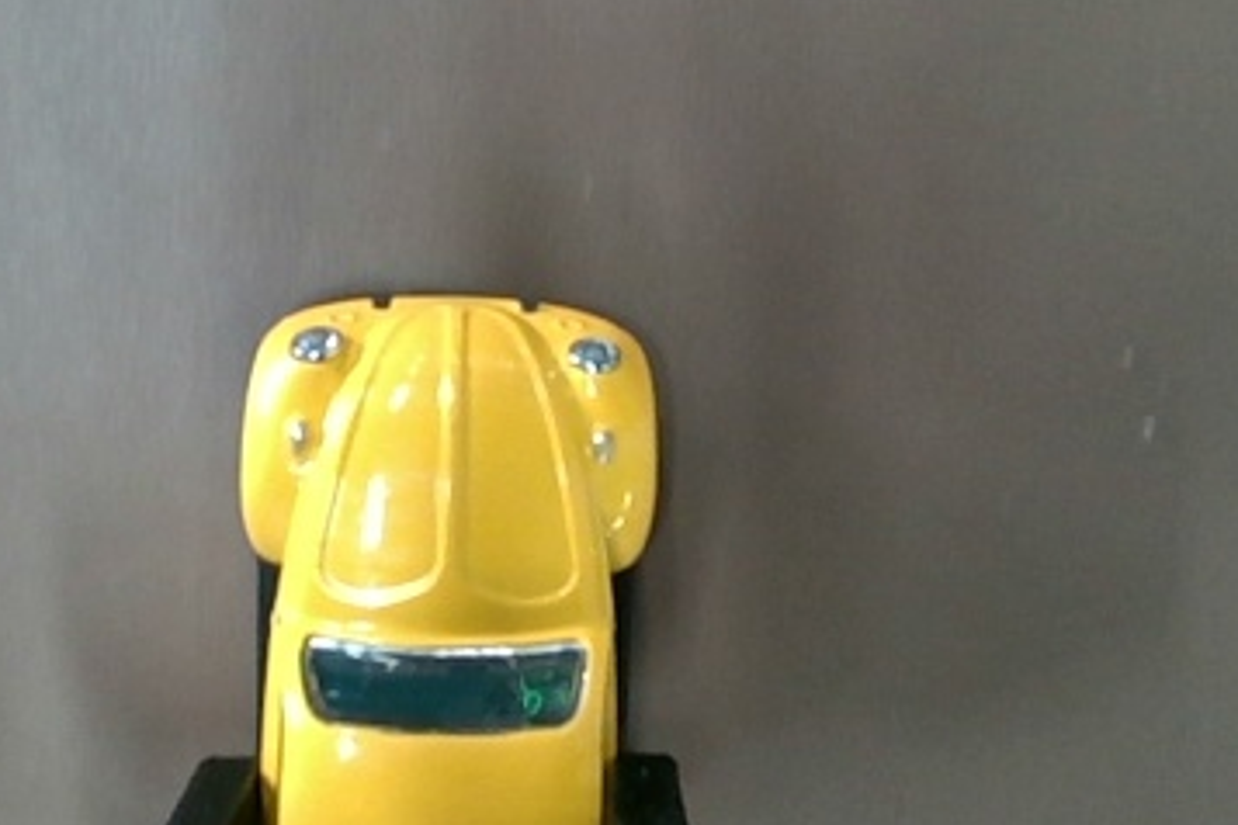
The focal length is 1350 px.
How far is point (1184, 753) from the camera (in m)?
0.176
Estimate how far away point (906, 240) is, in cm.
16.6
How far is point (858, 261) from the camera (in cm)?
16.6
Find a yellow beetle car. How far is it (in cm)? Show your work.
Location: (449, 452)
Opposite edges: (261, 715), (615, 715)
Size in the image = 615 - 261 = 354 px
Actual size ≈ 3.7 cm
Depth = focal length * actual size / size in the image = 1350 * 3.7 / 354 = 14.1 cm
